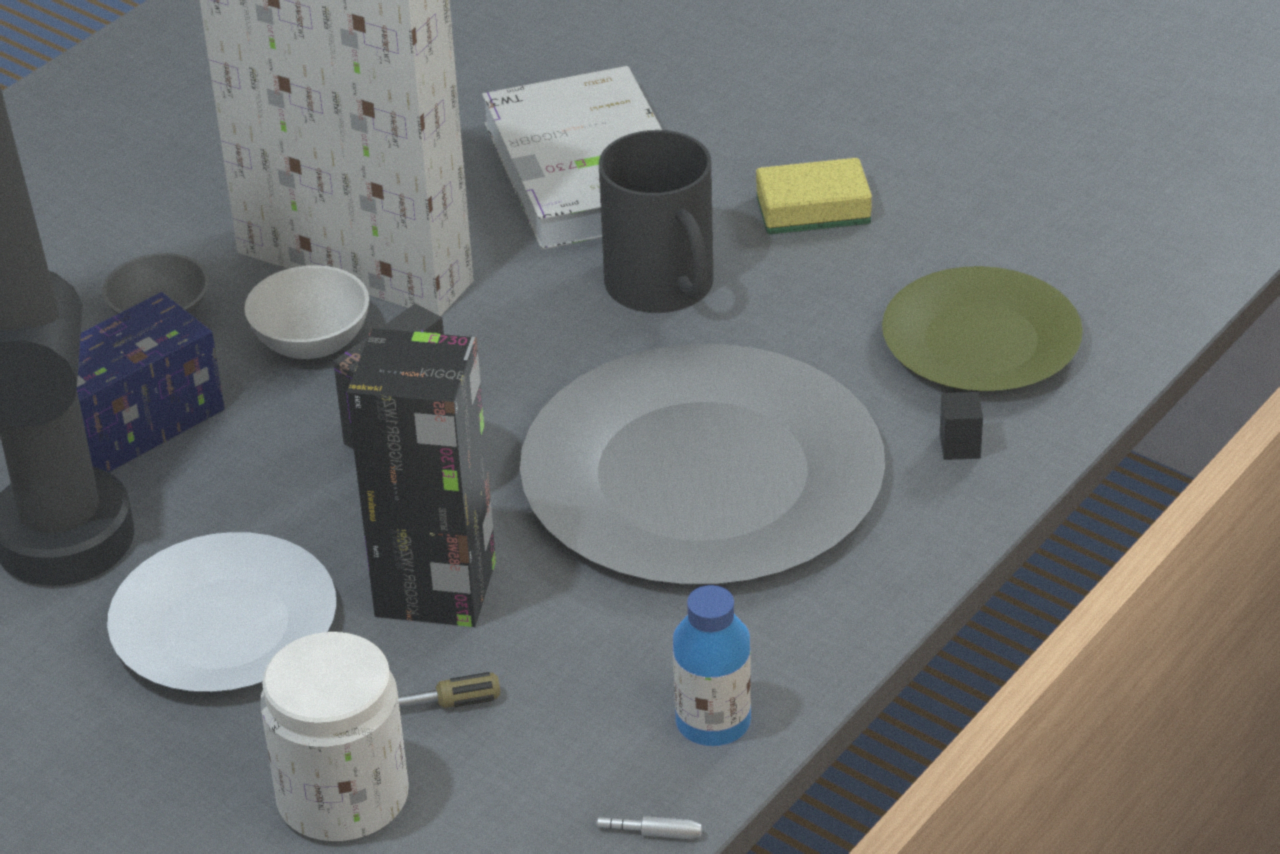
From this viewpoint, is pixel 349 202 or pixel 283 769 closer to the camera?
pixel 283 769

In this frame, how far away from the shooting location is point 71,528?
208.0cm

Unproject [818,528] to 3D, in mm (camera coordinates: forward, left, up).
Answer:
(2090, -127, -72)

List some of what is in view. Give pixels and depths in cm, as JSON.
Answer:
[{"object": "plate", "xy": [702, 463], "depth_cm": 216.0}, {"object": "plug", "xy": [656, 826], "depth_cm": 188.3}]

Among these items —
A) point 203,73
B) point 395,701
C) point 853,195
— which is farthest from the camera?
point 203,73

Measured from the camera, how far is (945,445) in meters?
2.151

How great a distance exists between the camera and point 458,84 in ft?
8.385

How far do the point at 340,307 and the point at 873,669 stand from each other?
1.836 feet

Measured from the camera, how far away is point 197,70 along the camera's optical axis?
258.5cm

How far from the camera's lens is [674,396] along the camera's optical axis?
2.216 meters

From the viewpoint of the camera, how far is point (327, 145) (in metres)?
2.251

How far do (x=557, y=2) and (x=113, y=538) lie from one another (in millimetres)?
789

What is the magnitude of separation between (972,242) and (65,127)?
2.573 feet

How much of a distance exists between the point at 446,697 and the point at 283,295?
0.462 meters

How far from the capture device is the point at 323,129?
224.2 cm

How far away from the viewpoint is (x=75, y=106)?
2548 millimetres

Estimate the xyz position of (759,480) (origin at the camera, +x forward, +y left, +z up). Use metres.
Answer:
(2.144, -0.087, -0.039)

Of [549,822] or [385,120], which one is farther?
[385,120]
